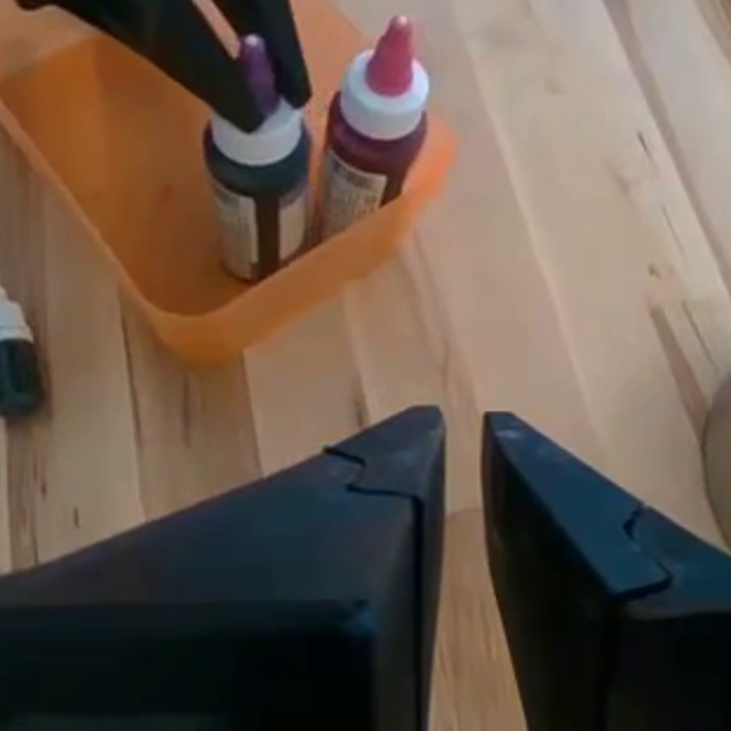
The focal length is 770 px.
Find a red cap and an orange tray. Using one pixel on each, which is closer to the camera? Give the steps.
Red cap: at (391, 64), depth ≈ 23.0 cm
Orange tray: at (104, 121), depth ≈ 33.3 cm
Compare the depths: 23.0 < 33.3
Closer to the camera: red cap
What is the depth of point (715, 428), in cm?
31.4
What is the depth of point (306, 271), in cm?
26.9
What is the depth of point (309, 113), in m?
0.355
